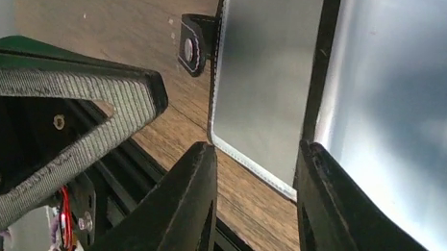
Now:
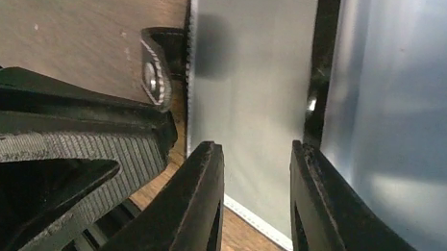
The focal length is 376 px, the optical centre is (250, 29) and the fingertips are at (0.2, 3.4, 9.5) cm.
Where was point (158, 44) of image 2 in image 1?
[197, 24]
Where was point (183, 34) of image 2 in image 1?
[214, 21]
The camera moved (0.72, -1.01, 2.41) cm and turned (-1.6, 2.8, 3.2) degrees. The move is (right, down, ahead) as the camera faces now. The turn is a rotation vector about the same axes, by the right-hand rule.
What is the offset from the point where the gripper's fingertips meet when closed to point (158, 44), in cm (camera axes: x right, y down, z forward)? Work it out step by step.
Same point in image 1: (197, 24)
Lens distortion: small
Corrected for the turn = (197, 24) rotated by (1.6, -2.8, -3.2) degrees = (178, 17)
Disparity in y = 17 - 44 = -27 px
Pixels from centre = 17 - 29 = -12 px
Depth = (focal length * move down - pixels from centre * move ahead) / disparity = (376 * (-1.01) - (-12) * 2.41) / (-27) = (-379.76 - (-28.92)) / (-27) = -350.84 / (-27) = 13.0 cm
Right of the camera = (x - centre x) * depth / focal length = (158 - 250) * 13.0 / 376 = -3.2 cm
Down from the camera = (y - centre y) * depth / focal length = (44 - 29) * 13.0 / 376 = 0.5 cm
Offset = (right, down, depth) - fingertips = (-3.2, 0.5, 13.0) - (0.2, 3.4, 9.5) = (-3.4, -2.9, 3.5) cm
Between the fingers? no
